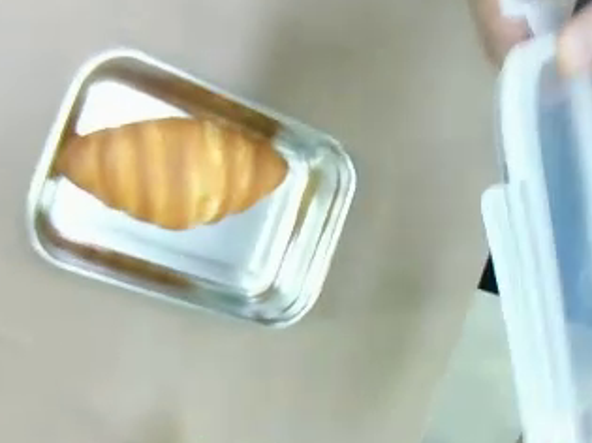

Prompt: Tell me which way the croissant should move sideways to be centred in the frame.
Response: Right.

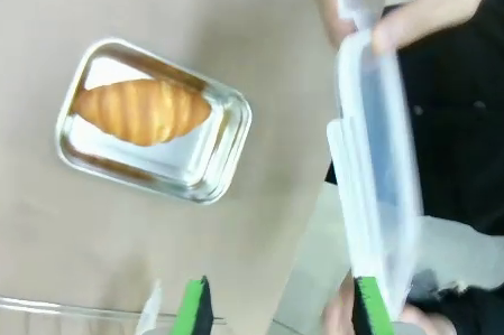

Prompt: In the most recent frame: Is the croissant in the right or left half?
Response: Left.

